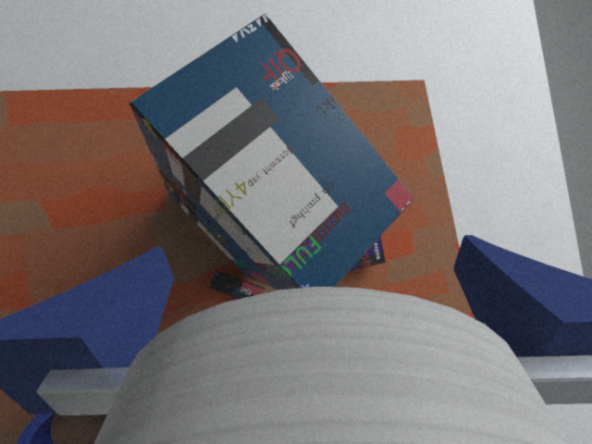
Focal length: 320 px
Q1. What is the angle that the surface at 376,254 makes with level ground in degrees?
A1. 0

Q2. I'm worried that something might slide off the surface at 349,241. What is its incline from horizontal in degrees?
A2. 0

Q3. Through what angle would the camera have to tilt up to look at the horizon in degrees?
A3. 71

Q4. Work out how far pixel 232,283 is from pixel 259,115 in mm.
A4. 233

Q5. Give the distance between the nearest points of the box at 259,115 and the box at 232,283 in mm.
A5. 5

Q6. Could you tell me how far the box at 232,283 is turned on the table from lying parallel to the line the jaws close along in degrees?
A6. 23

